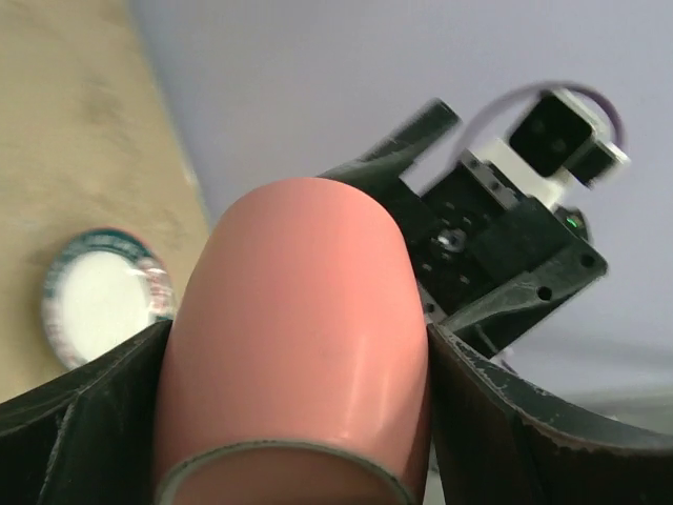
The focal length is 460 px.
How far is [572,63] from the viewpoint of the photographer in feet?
2.188

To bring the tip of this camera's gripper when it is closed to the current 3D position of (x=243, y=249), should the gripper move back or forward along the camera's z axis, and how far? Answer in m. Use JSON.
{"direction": "back", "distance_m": 0.023}

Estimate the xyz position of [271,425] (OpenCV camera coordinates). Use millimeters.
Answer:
(-13, 34, 88)

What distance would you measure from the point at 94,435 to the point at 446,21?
2.478 feet

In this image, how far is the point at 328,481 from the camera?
9.3 cm

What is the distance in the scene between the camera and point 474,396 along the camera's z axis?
0.092m

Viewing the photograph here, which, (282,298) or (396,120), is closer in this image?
(282,298)

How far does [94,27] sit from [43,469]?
747 mm

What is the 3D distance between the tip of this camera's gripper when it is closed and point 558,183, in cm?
21.5

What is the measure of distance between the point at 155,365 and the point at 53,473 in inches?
1.70

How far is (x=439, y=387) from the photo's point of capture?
116 mm

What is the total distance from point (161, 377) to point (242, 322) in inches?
1.11

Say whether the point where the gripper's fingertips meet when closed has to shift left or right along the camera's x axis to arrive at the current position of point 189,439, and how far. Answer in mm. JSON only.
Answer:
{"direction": "left", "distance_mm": 19}

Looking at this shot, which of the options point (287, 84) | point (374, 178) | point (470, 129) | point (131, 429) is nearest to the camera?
point (131, 429)

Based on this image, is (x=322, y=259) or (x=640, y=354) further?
(x=640, y=354)

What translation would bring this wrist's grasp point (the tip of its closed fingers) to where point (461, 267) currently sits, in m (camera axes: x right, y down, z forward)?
(0.089, -0.016, 0.136)

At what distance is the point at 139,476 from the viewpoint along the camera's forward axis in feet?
0.344

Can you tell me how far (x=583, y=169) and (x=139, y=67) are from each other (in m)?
0.695

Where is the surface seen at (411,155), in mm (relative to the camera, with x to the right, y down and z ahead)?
(44, -57, 270)

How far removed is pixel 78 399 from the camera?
82 mm

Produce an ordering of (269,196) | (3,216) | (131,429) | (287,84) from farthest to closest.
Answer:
(287,84) > (3,216) > (269,196) > (131,429)

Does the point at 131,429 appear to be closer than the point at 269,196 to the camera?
Yes

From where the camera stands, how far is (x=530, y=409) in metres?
0.078

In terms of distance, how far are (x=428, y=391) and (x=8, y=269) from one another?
0.519 m

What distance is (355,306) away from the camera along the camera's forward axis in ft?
0.362

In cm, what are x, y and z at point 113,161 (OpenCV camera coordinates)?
(-32.1, -13.0, 63.9)

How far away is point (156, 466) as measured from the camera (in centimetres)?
9.8
